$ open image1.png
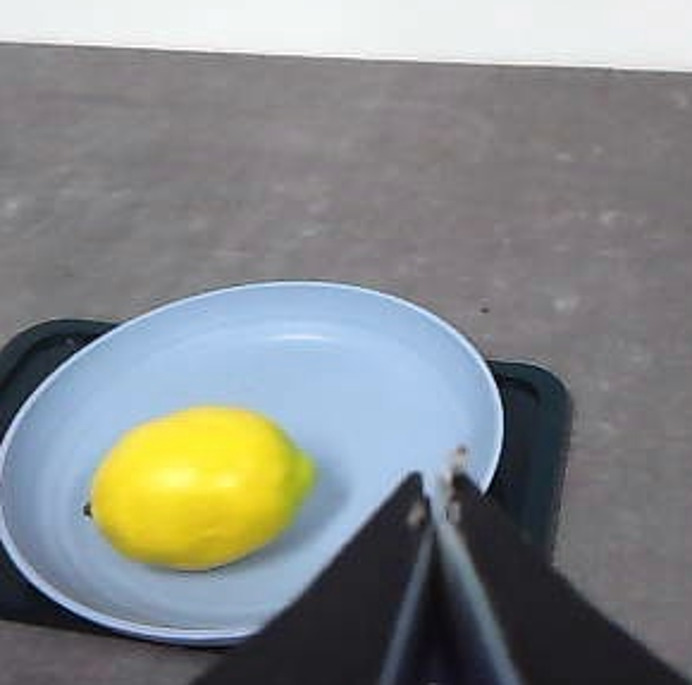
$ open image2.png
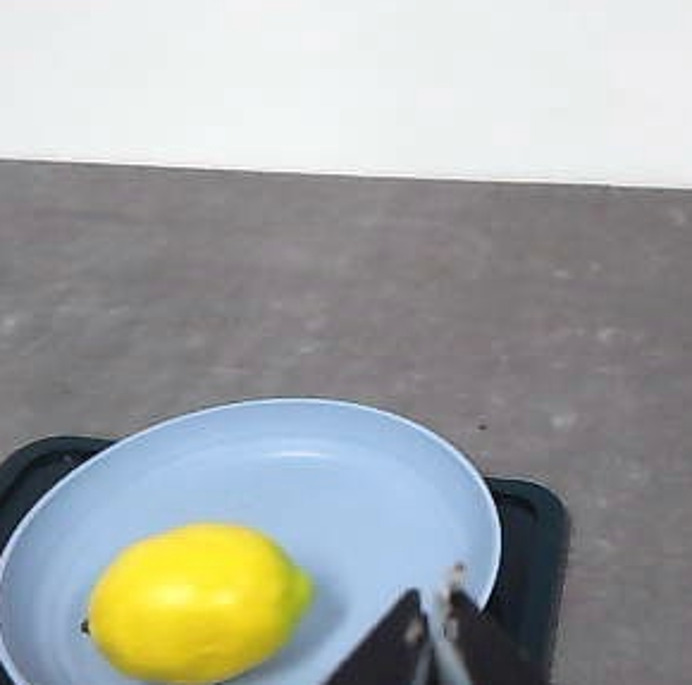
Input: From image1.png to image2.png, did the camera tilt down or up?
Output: up
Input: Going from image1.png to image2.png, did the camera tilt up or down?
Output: up
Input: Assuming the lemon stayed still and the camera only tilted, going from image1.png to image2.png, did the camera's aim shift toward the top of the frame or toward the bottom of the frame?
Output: toward the top of the frame
